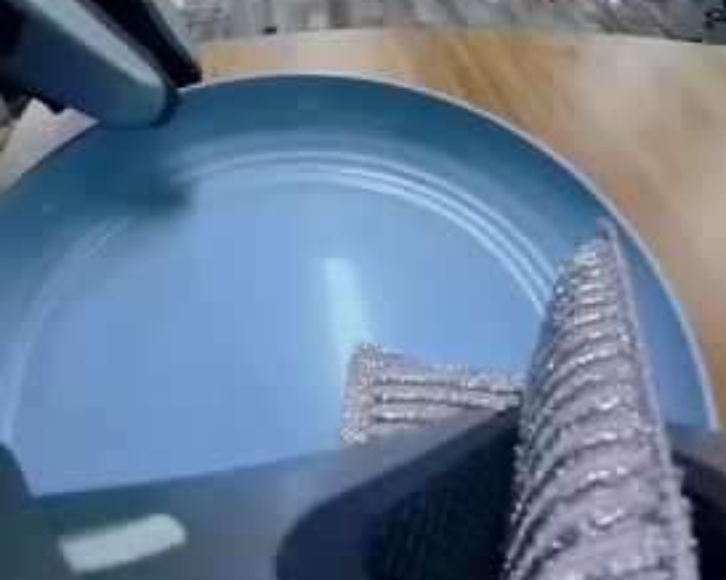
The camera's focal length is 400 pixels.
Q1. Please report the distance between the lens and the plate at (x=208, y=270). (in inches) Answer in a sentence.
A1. Along the camera's viewing axis, the plate at (x=208, y=270) is 6.4 in out.

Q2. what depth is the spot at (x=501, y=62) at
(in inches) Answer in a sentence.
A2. The spot at (x=501, y=62) appears at a camera distance of 9.1 in.

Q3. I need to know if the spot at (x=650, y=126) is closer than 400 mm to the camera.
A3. yes

